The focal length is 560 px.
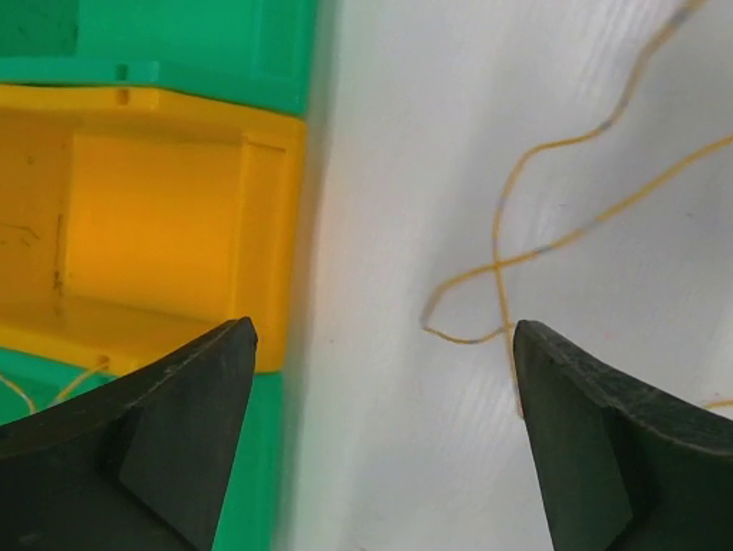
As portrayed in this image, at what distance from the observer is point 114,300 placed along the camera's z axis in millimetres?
336

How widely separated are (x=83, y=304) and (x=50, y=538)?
0.286 meters

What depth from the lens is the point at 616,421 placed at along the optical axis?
79 millimetres

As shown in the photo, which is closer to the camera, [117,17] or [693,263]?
[693,263]

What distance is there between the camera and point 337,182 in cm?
28.3

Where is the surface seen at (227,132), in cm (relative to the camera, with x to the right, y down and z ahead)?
(-6.2, -6.5, 25.5)

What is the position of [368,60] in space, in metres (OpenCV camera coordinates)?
(0.001, -0.106, 0.274)

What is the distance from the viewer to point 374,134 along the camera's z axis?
27.4 centimetres

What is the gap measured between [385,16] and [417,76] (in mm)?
35

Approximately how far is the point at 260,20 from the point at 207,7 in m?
0.079

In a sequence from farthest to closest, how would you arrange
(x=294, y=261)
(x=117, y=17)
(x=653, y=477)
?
(x=117, y=17) > (x=294, y=261) > (x=653, y=477)

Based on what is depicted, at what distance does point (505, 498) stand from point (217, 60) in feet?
0.875

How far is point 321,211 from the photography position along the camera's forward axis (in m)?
0.287

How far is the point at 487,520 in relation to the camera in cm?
26.1

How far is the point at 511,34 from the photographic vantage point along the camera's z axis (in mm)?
247

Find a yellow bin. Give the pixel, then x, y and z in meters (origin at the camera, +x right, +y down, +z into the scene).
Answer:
(129,226), at (-0.136, -0.028, 0.330)

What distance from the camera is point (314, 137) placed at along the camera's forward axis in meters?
0.287

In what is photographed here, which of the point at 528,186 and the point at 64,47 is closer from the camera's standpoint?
the point at 528,186
